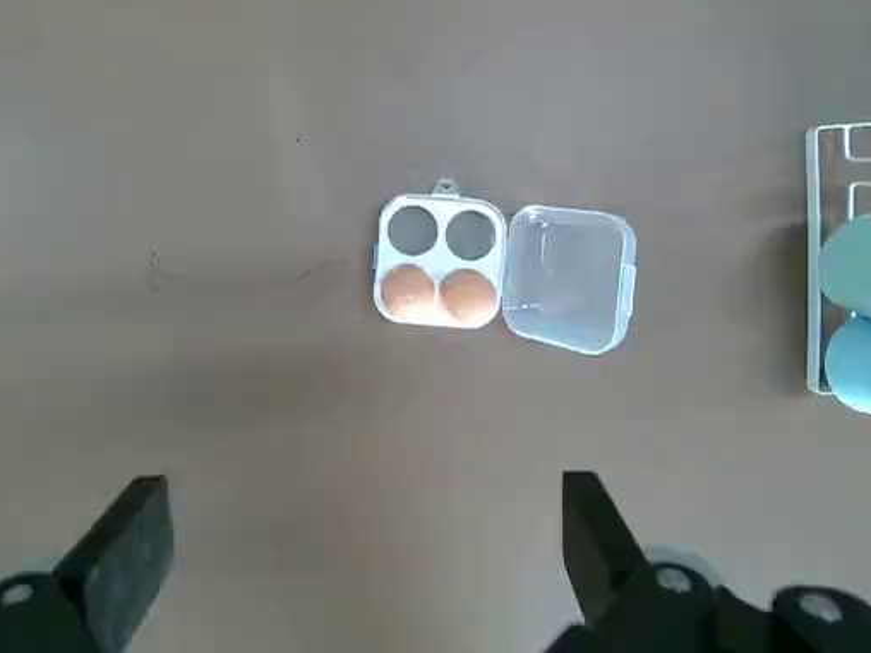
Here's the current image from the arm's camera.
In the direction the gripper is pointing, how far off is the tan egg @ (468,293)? Roughly 36.2 cm ahead of the tips.
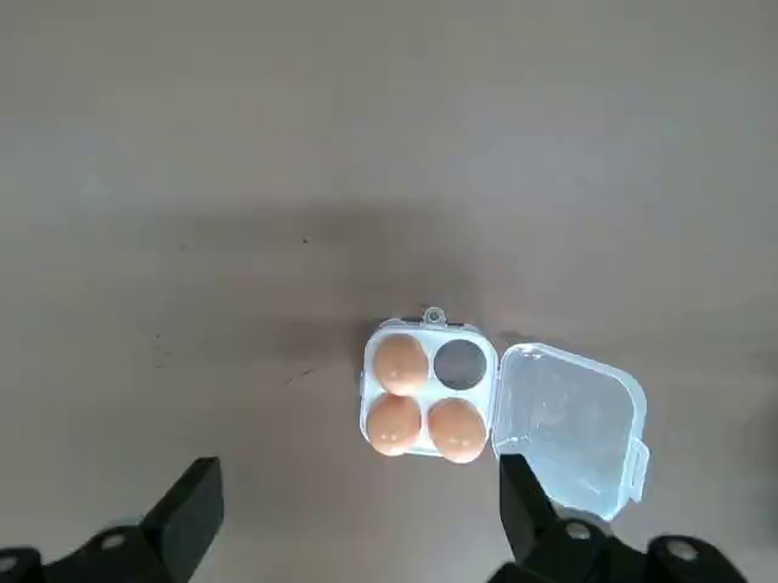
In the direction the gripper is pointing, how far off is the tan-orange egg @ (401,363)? Roughly 18.8 cm ahead of the tips.
